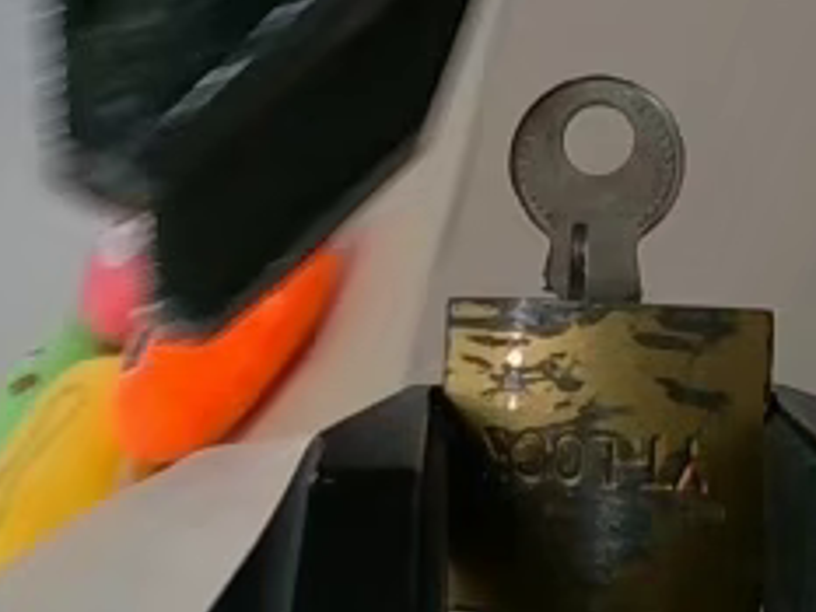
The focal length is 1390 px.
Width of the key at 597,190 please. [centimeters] About 1.2 cm
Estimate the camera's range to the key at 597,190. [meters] About 0.099 m
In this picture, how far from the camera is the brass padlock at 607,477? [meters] About 0.094 m
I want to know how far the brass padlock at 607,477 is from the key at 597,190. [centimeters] About 2.1 cm
